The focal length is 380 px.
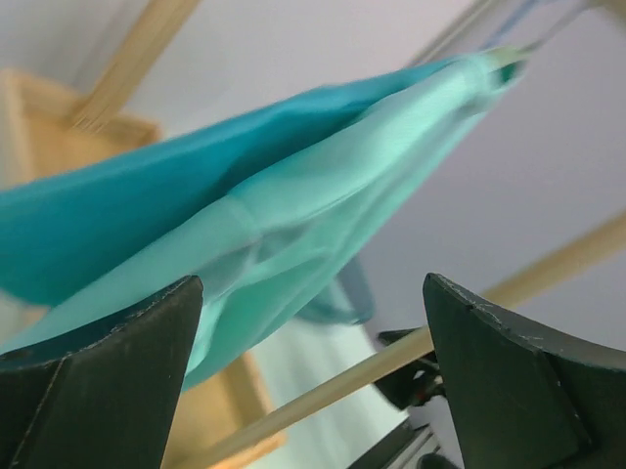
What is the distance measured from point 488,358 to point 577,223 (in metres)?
0.81

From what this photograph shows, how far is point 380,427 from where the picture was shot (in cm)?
73.6

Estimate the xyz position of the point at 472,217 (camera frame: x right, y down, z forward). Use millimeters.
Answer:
(354, -46, 861)

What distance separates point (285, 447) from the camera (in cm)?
53.8

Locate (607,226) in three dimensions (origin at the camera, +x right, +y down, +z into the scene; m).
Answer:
(0.187, -0.007, 0.243)

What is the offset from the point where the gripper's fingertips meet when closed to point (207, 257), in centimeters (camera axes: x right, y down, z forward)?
(-4.1, -1.0, 0.2)

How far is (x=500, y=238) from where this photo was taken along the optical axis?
0.82m

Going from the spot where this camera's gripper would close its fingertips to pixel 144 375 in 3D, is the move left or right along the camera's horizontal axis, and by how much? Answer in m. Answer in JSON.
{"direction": "left", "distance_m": 0.043}

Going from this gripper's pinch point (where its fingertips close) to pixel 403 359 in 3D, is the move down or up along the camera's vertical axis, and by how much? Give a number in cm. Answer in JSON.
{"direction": "down", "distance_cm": 7.4}

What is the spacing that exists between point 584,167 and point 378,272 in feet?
1.62

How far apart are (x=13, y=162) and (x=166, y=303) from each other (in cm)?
45.0

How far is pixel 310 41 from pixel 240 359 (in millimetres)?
616

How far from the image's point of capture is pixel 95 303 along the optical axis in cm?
14.0

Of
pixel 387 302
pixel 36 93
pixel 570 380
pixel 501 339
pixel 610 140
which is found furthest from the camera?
pixel 387 302

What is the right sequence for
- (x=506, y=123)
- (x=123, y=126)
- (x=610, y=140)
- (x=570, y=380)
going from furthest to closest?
(x=506, y=123), (x=610, y=140), (x=123, y=126), (x=570, y=380)

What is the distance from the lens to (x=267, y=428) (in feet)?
1.19

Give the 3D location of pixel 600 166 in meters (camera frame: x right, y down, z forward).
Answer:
(0.554, -0.139, 0.739)

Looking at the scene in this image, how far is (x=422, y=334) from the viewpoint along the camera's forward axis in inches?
11.08

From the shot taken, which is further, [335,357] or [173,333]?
[335,357]

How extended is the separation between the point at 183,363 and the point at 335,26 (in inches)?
31.09

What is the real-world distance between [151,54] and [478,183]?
0.70 meters

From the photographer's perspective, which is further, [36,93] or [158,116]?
[158,116]

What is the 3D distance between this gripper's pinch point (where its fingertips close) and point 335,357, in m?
0.65

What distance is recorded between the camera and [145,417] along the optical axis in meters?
0.10

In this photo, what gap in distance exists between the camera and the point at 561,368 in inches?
2.60

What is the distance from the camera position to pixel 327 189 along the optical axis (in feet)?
0.52
